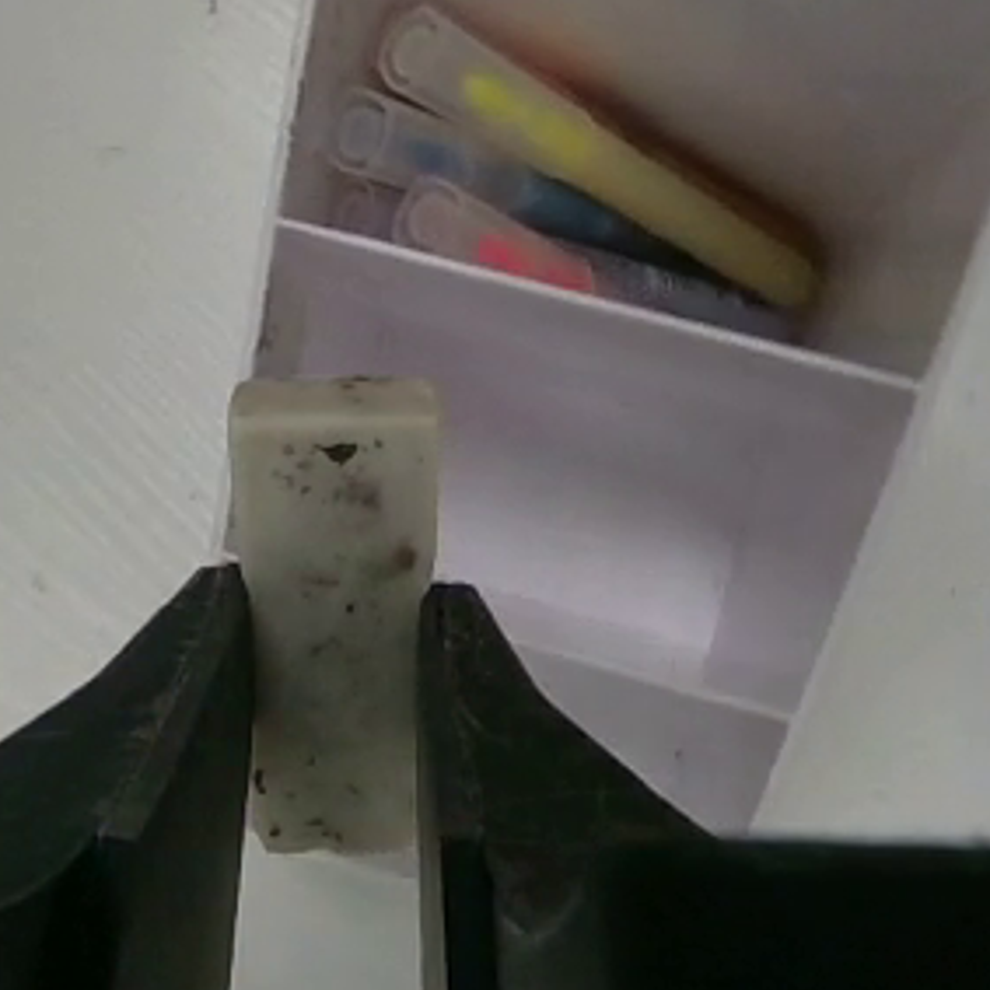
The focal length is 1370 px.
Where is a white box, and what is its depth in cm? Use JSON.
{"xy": [662, 484], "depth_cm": 29.5}
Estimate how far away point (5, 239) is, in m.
0.317
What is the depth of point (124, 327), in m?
0.312
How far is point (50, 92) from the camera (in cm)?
31.8
